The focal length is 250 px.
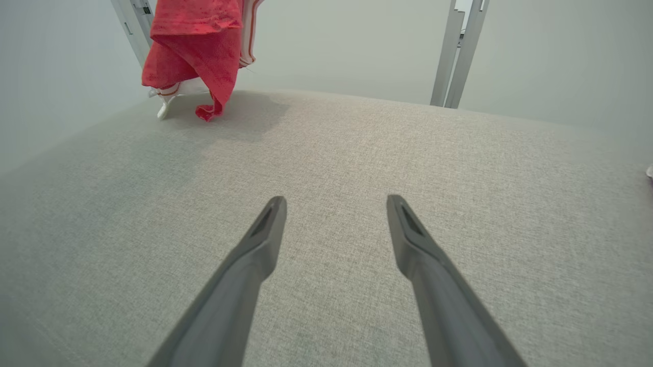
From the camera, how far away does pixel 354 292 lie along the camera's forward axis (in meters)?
0.182

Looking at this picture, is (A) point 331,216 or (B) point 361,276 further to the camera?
(A) point 331,216

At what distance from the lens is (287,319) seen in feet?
0.576

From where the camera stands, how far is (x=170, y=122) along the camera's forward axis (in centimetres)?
39.9

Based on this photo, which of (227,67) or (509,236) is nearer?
(509,236)

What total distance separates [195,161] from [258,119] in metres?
0.117

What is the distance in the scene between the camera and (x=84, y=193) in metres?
0.288

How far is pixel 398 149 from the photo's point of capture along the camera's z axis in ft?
0.994

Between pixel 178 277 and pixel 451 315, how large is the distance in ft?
0.706

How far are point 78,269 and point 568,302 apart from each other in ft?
1.312

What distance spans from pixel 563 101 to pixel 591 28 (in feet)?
0.516

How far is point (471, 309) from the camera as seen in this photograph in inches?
2.39

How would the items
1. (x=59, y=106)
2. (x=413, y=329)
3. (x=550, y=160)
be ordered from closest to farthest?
(x=413, y=329), (x=550, y=160), (x=59, y=106)

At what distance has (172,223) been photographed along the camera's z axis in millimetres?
243

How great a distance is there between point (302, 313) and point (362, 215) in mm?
95

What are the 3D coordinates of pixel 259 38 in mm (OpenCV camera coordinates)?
(-202, -445, 770)

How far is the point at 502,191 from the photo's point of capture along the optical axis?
0.242 meters

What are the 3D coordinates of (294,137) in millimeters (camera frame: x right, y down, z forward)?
(-41, -59, 334)

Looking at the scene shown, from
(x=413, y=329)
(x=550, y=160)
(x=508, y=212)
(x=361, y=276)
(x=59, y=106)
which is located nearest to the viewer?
(x=413, y=329)

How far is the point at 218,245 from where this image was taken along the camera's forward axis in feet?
0.723

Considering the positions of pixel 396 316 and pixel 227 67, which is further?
pixel 227 67

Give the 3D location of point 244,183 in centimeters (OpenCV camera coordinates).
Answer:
(-8.8, 0.1, 27.3)

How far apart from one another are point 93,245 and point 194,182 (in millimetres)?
110
